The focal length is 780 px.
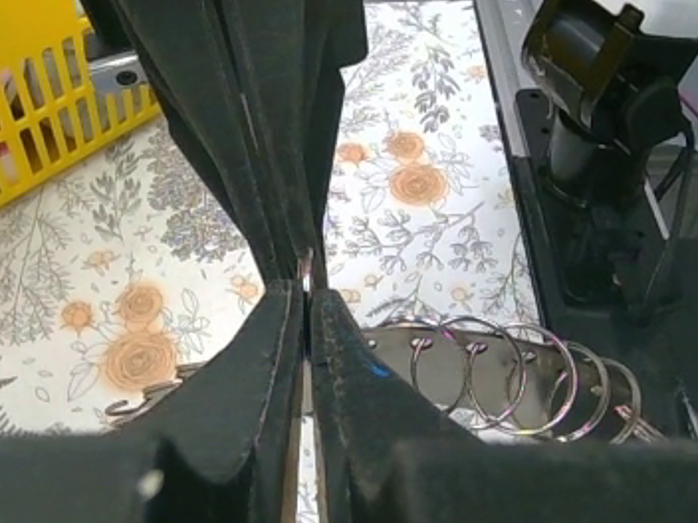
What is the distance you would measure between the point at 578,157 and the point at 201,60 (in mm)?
369

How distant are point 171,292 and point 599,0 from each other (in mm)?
301

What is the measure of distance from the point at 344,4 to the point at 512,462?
18.2cm

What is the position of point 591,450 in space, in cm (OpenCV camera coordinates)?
(1.0, 0.8, 3.4)

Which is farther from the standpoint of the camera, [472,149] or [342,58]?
[472,149]

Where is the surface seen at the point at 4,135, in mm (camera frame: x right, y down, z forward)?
(-222, -81, 485)

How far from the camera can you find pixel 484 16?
667 mm

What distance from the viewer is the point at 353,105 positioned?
23.50 inches

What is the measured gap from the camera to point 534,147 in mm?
547

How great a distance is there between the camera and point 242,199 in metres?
0.17

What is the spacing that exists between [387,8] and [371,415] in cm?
64.2

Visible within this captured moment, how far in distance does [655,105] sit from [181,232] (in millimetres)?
301

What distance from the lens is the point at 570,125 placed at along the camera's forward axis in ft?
1.55

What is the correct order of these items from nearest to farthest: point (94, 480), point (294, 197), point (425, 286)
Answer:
point (94, 480), point (294, 197), point (425, 286)

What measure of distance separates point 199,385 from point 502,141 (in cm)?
50.3

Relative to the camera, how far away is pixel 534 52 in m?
0.45

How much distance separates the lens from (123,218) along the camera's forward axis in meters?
0.53

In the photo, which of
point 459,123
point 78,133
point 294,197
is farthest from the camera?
point 459,123

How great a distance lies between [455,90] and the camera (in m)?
0.60

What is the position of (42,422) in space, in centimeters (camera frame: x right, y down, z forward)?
(-17.0, 8.9, 43.0)

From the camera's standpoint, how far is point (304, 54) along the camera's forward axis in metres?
0.17

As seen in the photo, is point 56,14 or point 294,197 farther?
point 56,14

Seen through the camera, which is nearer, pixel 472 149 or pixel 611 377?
pixel 611 377
